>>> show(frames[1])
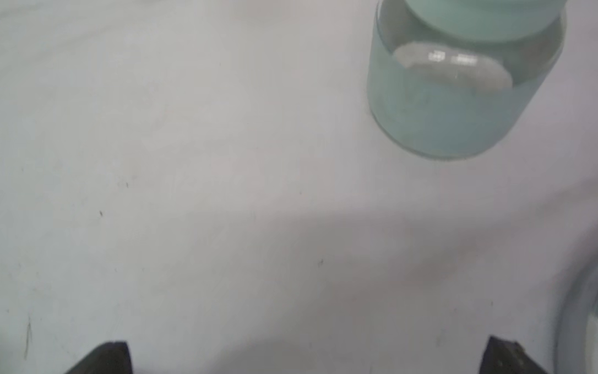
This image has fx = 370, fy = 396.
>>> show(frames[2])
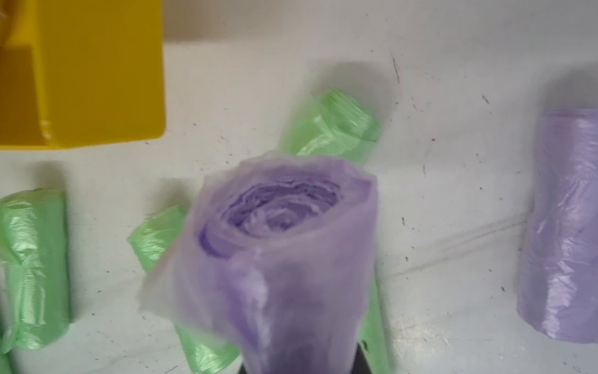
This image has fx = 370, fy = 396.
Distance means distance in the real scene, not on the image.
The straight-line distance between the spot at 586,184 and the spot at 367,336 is 130 mm.
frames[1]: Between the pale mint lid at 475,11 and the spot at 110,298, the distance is 192 mm.
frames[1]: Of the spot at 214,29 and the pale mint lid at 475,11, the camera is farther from the spot at 214,29.
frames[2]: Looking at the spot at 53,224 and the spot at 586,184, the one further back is the spot at 53,224.
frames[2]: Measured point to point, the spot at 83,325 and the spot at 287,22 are 273 mm apart.
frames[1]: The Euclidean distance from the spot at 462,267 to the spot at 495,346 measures 76 mm.
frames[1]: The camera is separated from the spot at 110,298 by 179 mm.
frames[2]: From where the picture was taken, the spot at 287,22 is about 228 mm away.
